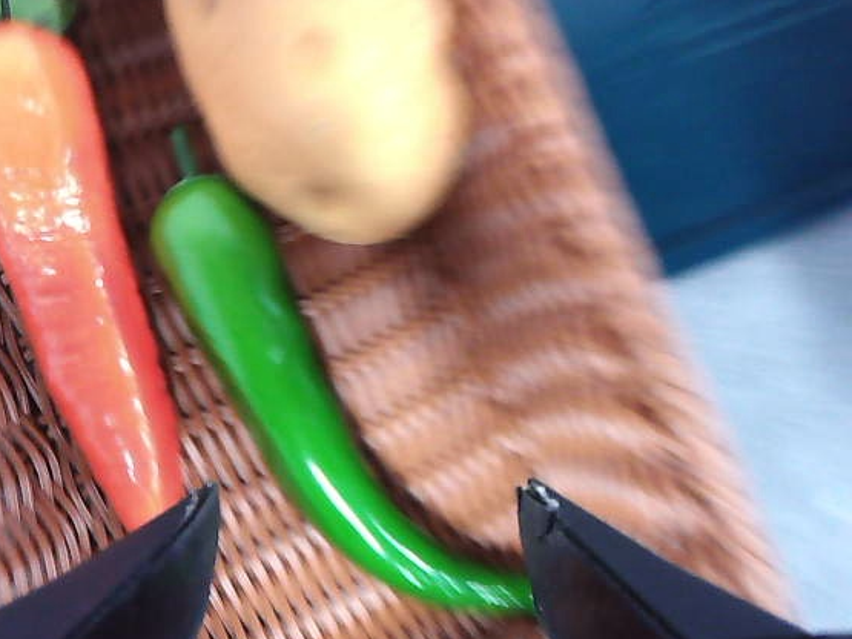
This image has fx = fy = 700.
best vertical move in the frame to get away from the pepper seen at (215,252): down
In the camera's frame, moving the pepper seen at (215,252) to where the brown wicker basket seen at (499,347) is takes 8.1 cm to the right, 2.5 cm down and 2.3 cm forward.
